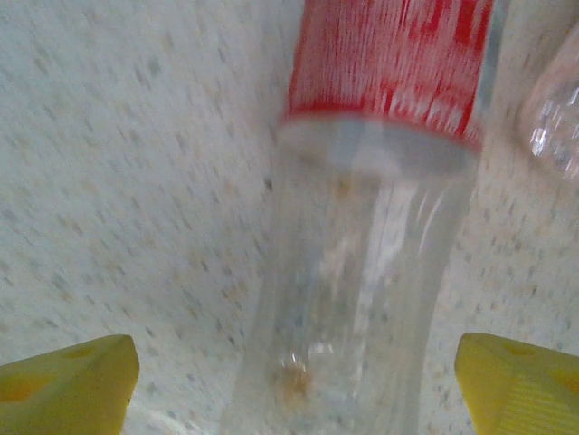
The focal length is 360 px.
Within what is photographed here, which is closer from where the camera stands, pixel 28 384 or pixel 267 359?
pixel 28 384

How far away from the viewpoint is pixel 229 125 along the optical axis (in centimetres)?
14.0

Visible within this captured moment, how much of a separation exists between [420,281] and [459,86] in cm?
8.4

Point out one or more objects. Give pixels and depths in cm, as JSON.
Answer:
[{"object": "red-label bottle", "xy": [362, 236], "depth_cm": 14.5}]

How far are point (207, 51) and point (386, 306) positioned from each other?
0.13 m

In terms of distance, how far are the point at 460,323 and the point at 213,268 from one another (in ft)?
0.35

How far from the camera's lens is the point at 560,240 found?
0.15 m

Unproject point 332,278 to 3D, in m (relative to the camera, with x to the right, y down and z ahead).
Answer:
(0.017, 0.023, 0.144)

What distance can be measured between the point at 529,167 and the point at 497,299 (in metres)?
0.06

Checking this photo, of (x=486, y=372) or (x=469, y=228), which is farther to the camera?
(x=469, y=228)

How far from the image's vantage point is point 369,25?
0.287 ft

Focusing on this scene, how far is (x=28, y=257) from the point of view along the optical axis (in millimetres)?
131

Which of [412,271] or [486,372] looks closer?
[486,372]

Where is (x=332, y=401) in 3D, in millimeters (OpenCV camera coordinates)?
(17, 74, 143)

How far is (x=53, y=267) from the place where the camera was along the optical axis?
0.434 ft

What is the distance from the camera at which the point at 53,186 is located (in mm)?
133

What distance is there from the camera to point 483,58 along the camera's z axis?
0.09 m

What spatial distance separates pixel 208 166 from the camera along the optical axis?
139mm
